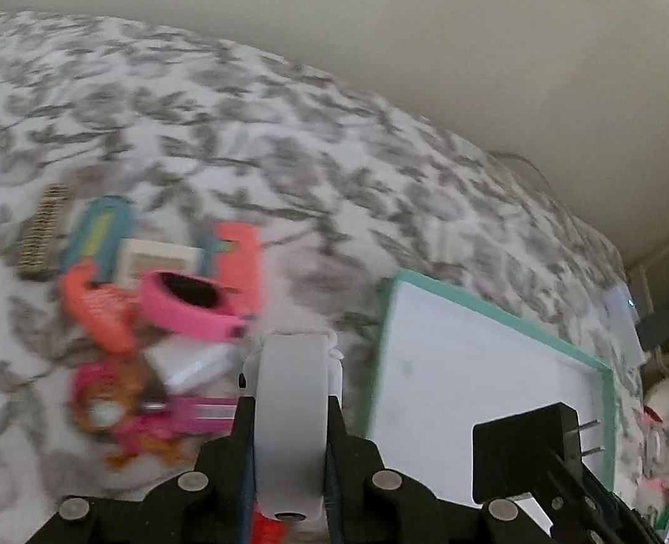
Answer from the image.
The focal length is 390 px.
the depth at pixel 477,46? 41.0 cm
Estimate the true distance between pixel 477,46 and pixel 99,168. 45.2 cm
Find the distance between pixel 189,6 and the camera. 41.3 cm
How far away does pixel 273,410 sit from the point where this was shot? 9.8 cm
